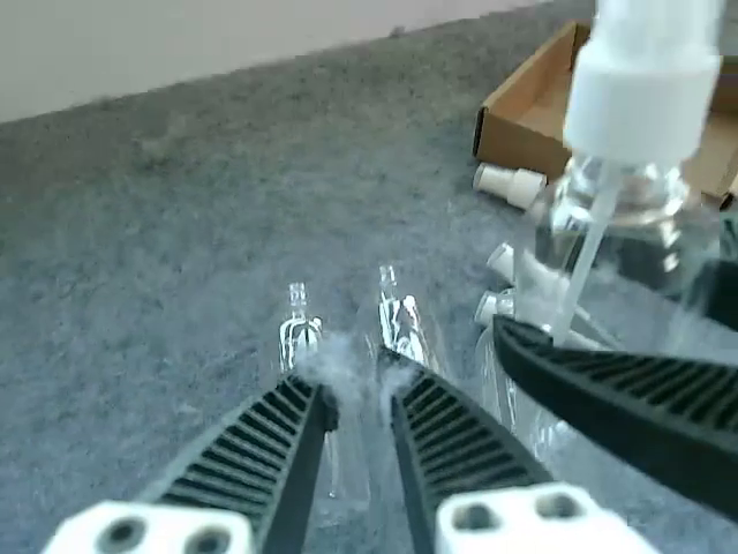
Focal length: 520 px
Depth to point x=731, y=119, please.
It's roughly 37.8 centimeters from the lens.

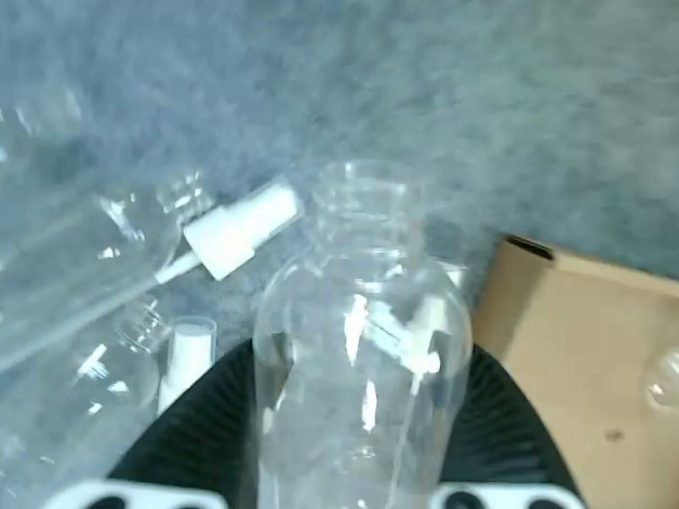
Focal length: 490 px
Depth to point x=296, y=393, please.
It's roughly 10.1 centimeters from the lens.

